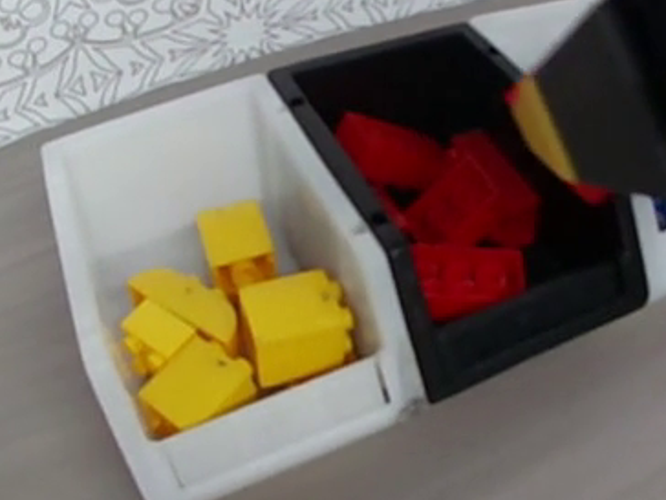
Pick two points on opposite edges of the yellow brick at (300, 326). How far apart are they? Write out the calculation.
Actual size ≈ 4.4 cm
Opposite edges: (248, 340), (351, 314)
Apparent size = sqrt((351 - 248)^2 + (340 - 314)^2) = 106 px
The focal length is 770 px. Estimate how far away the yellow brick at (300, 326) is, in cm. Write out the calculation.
Depth = focal length * actual size / apparent size = 770 * 4.4 / 106 = 32.0 cm
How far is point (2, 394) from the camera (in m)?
0.334
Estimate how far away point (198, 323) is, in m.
0.326
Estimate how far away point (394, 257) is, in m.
0.295
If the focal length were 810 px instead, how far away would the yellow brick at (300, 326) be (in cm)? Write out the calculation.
Depth = focal length * actual size / apparent size = 810 * 4.4 / 106 = 33.6 cm
